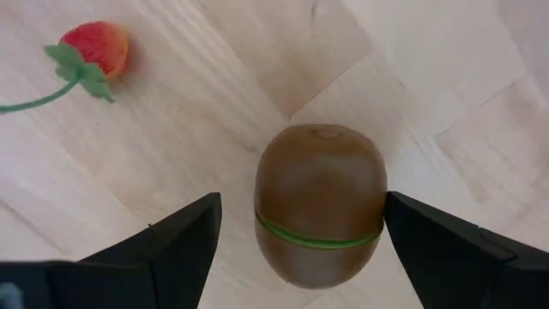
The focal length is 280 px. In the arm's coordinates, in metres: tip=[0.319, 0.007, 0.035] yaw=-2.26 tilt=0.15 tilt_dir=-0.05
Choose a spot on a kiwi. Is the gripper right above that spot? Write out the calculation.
Kiwi: pixel (319, 213)
Where the gripper would land: (304, 204)
Error right in the picture ≈ 0.006 m
Error up in the picture ≈ -0.001 m
Picture right, in the arm's axes = (cos(yaw), sin(yaw)) = (cos(-2.26), sin(-2.26)) = (-0.636, -0.772)
Picture up, in the arm's axes = (-sin(yaw), cos(yaw)) = (0.772, -0.636)
Move = error right × picture right + error up × picture up = 0.006 × (-0.636, -0.772) + (-0.001) × (0.772, -0.636) = (-0.005, -0.004) m
Goal = tip + move = (0.319, 0.007) + (-0.005, -0.004) = (0.314, 0.003) m
Length of the move = √((-0.005)² + (-0.004)²) = 0.006 m
Lined up (within 0.02 m)? 0.006 < 0.02, so yes
